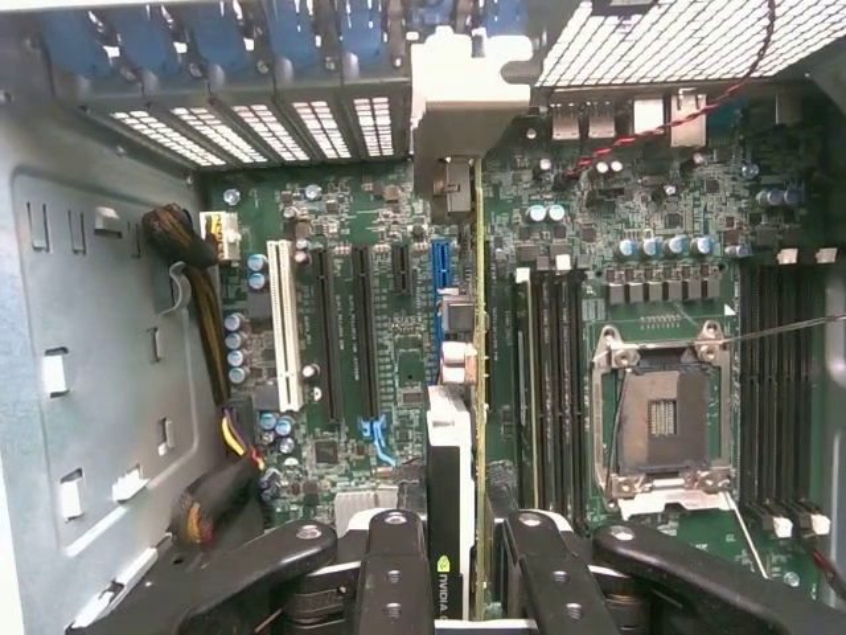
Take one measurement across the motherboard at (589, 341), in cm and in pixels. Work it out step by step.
Real size ≈ 31.8 cm
Endpoints: (226, 327), (820, 350)
Size in pixels = sqrt((820 - 226)^2 + (350 - 327)^2) = 594 px
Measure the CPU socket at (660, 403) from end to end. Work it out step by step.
Real size ≈ 8.9 cm
Endpoints: (660, 343), (662, 510)
Size in pixels = sqrt((662 - 660)^2 + (510 - 343)^2) = 167 px
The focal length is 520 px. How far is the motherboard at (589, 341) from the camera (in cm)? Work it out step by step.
Depth = focal length * real size / size in pixels = 520 * 31.8 / 594 = 27.8 cm
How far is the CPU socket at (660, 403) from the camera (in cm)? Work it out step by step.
Depth = focal length * real size / size in pixels = 520 * 8.9 / 167 = 27.7 cm
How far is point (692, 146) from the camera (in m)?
0.24
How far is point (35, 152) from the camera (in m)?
0.15
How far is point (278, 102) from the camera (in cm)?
17.0
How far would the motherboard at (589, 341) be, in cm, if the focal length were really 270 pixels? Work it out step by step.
Depth = focal length * real size / size in pixels = 270 * 31.8 / 594 = 14.5 cm
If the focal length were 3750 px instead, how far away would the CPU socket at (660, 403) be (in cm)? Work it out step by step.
Depth = focal length * real size / size in pixels = 3750 * 8.9 / 167 = 199.9 cm
